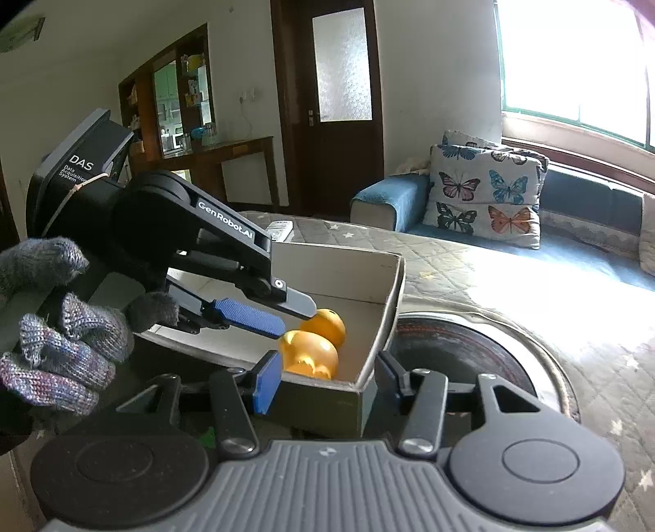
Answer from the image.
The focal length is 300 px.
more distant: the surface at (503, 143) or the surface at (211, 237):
the surface at (503, 143)
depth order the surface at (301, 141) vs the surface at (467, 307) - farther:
the surface at (301, 141)
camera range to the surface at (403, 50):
149 cm
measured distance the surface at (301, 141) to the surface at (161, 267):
259 cm
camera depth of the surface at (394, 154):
193 cm
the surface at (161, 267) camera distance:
15 cm
